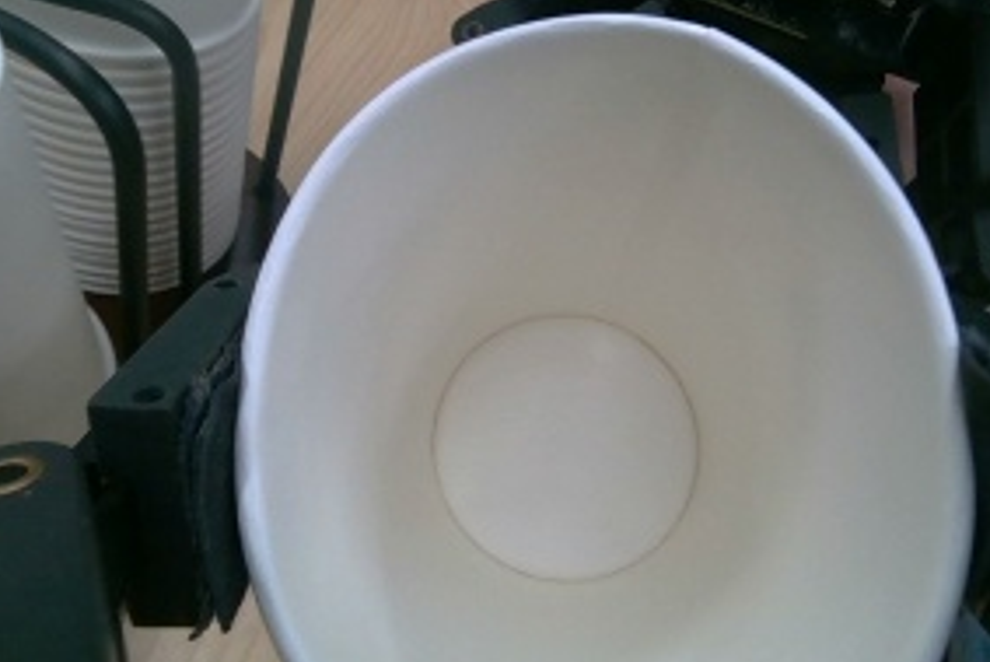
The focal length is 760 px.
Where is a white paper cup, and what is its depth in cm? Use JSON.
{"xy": [606, 464], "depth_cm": 11.7}
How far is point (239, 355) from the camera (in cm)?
7.6
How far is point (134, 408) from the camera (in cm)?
6.4
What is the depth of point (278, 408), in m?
0.077
